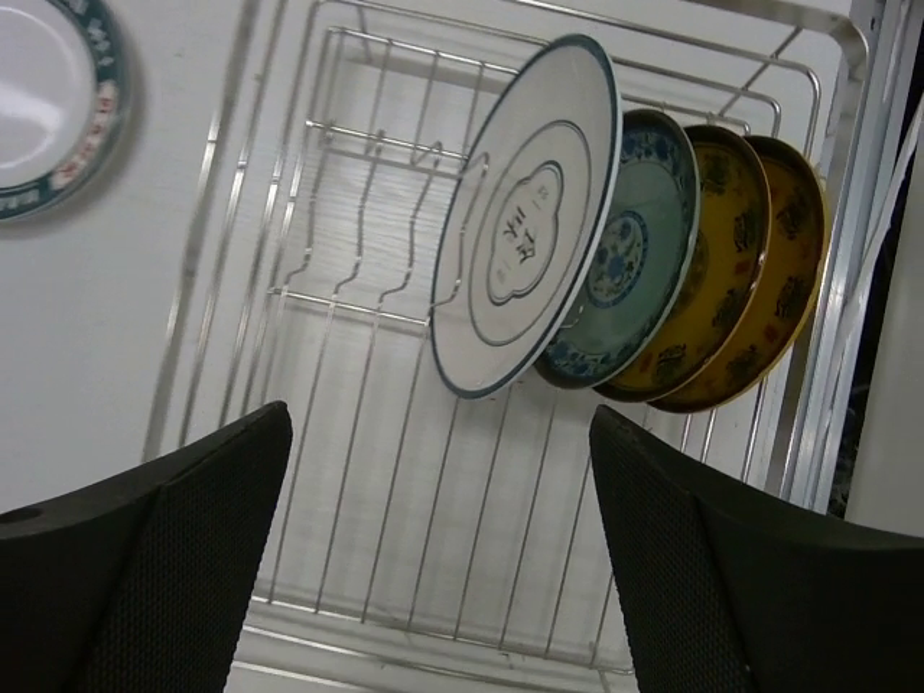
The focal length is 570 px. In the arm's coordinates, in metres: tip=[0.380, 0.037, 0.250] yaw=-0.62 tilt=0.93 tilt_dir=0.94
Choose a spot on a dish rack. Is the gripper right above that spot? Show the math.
Dish rack: pixel (378, 478)
Going straight down, the gripper lands at: (447, 393)
Offset right in the picture ≈ -0.046 m
Offset up in the picture ≈ -0.058 m
Picture right, in the arm's axes = (cos(yaw), sin(yaw)) = (cos(-0.62), sin(-0.62)) = (0.814, -0.581)
Picture up, in the arm's axes = (-sin(yaw), cos(yaw)) = (0.581, 0.814)
Move = offset right · picture right + offset up · picture up = -0.046 · (0.814, -0.581) + (-0.058) · (0.581, 0.814) = (-0.071, -0.020) m
New position = tip + move = (0.380, 0.037) + (-0.071, -0.020) = (0.309, 0.017) m
Distance to move = √((-0.071)² + (-0.020)²) = 0.074 m
Lined up (within 0.02 m)? 0.074 ≥ 0.02, so no
